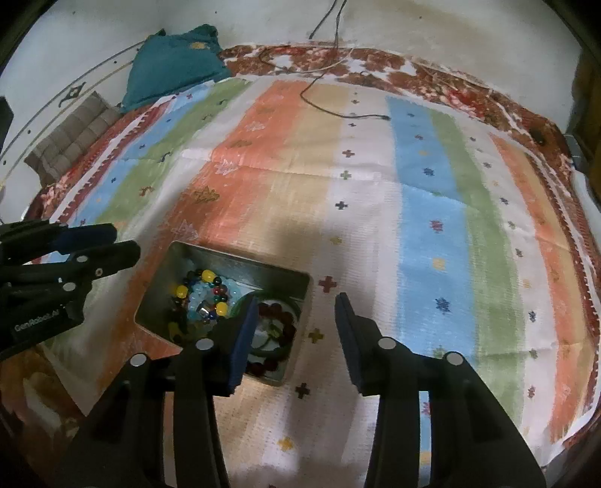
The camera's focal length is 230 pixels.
Tell me how far it is between pixel 277,411 and the box at 165,274. Tell me briefly.
From pixel 277,411 to the box at 165,274 it is 0.17 meters.
Pixel 423,399 is it farther from camera than pixel 130,104? (Y/N)
N
How far is it from pixel 373,405 over to pixel 189,188? Tell me briefly.
The straight-line distance between pixel 373,405 and pixel 189,188 is 0.37 meters.
